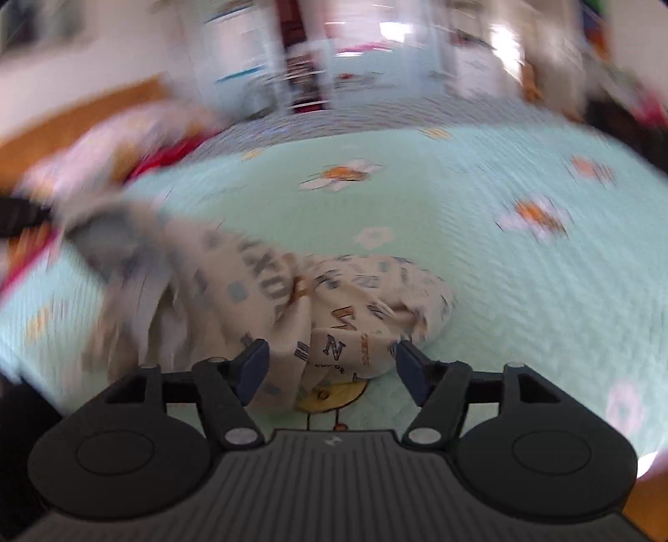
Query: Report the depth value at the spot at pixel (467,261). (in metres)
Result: 0.326m
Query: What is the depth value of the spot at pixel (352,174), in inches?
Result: 24.0in
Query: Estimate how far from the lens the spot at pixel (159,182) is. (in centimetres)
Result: 92.4cm
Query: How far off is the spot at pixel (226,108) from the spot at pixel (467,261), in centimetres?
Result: 273.1cm
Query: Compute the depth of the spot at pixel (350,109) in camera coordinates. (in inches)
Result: 53.2in
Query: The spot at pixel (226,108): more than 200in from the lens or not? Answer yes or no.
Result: No
